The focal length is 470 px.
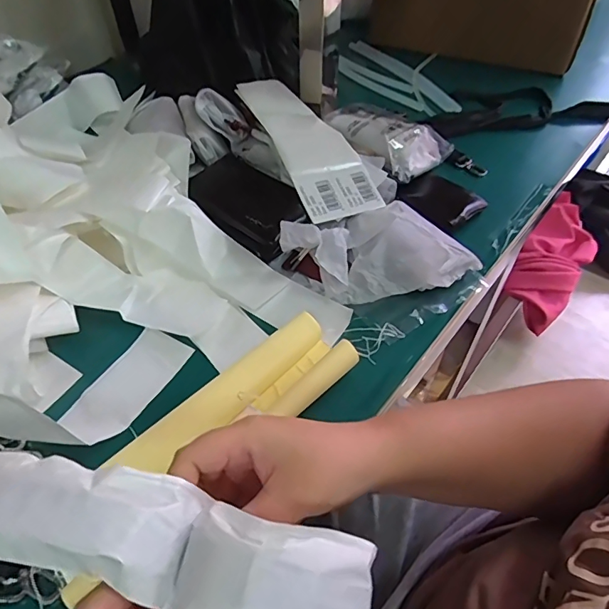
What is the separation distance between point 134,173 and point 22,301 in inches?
7.03

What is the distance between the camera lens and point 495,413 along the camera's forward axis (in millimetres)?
336

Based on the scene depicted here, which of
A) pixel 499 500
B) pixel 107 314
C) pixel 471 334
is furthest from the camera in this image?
pixel 471 334

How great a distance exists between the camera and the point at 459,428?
0.32m

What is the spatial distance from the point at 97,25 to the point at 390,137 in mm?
626

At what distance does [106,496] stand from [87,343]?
0.27m

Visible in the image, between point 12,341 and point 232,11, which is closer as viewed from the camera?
point 12,341

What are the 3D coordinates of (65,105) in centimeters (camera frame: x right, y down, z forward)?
(-35.9, -29.8, 69.8)

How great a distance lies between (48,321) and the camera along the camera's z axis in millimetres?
435

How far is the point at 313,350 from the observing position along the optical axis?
1.515 ft

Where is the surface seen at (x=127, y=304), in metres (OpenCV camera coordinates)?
(-0.185, 0.000, 0.488)

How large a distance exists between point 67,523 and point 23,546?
20 mm

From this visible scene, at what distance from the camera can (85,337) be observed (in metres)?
0.46

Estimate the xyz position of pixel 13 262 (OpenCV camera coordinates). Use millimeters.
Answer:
(-262, -38, 419)

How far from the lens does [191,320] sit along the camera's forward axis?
48.1cm

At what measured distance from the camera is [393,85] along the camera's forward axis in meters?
0.80

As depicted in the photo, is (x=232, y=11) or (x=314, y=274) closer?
(x=314, y=274)

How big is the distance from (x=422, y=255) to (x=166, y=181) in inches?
11.42

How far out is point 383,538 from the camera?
1.423 ft

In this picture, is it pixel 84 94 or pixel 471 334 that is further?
pixel 471 334

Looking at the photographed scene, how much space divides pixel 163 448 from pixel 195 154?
37.7 cm

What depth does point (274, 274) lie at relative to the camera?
51.8 centimetres

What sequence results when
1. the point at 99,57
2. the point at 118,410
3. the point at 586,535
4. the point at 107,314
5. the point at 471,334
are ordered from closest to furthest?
the point at 586,535
the point at 118,410
the point at 107,314
the point at 99,57
the point at 471,334
